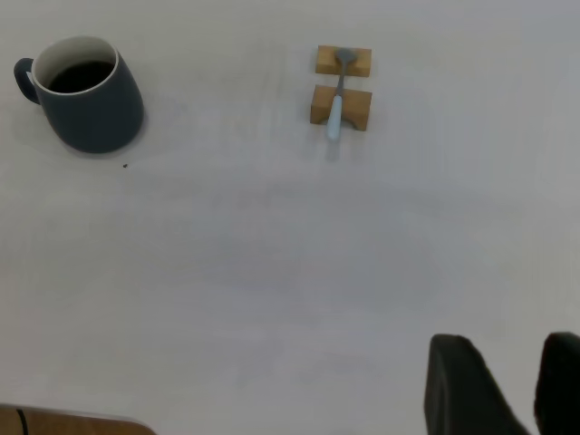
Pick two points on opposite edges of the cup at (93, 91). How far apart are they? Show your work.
Actual span: about 8.7 cm
Opposite edges: (46, 115), (130, 73)
Apparent span = sqrt((130 - 46)^2 + (115 - 73)^2) = 94 px
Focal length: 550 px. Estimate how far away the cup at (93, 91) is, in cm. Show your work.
Distance from the camera = focal length * actual span / apparent span = 550 * 8.7 / 94 = 50.9 cm
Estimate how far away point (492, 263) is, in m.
0.508
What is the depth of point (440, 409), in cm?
10.4
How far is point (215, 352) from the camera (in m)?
0.467
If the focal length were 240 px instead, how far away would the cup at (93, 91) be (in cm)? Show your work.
Distance from the camera = focal length * actual span / apparent span = 240 * 8.7 / 94 = 22.2 cm
